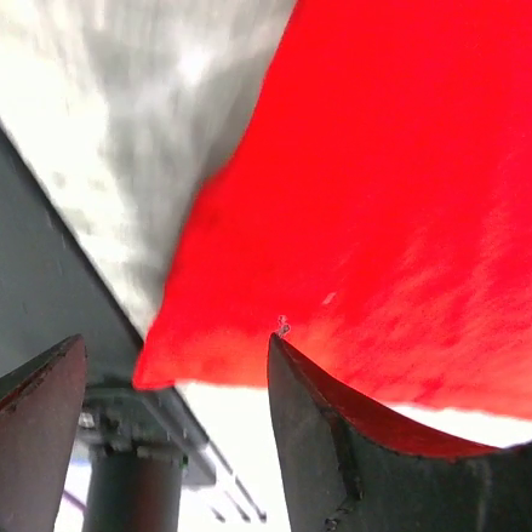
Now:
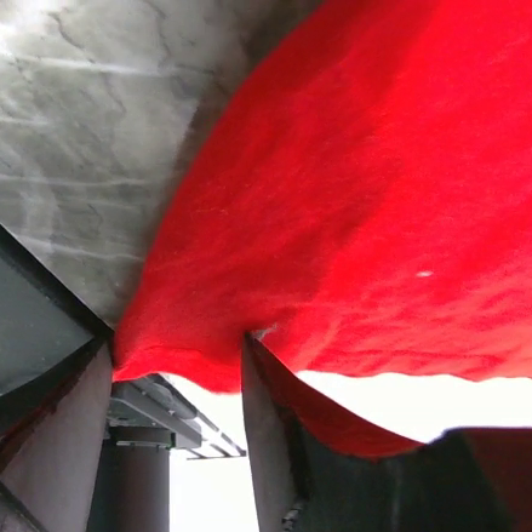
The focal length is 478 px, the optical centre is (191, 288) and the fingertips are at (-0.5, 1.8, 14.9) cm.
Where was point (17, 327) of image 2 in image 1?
[72, 315]
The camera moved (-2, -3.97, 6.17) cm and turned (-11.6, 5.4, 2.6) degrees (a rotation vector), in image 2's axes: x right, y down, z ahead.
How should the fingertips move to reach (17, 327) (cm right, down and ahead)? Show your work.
Match in image 1: (72, 315)
Lens distortion: small
With the camera's turn undone = (72, 315) rotated by (11.6, -5.4, -2.6) degrees = (21, 224)
Parallax in y = 224 - 327 = -103 px
Pixels from centre = 224 - 288 = -64 px
Depth = (focal length · move down - pixels from centre · move ahead) / parallax = (478 · (-3.97) - (-64) · 6.17) / (-103) = (-1897.66 - (-394.88)) / (-103) = -1502.78 / (-103) = 14.6 cm
Right of the camera = (x - centre x) · depth / focal length = (17 - 191) · 14.6 / 478 = -5.3 cm
Down from the camera = (y - centre y) · depth / focal length = (327 - 288) · 14.6 / 478 = 1.2 cm
Offset = (right, down, depth) - fingertips = (-5.3, 1.2, 14.6) - (-0.5, 1.8, 14.9) = (-4.8, -0.6, -0.3) cm
Would closing now pinch that exact spot? maybe
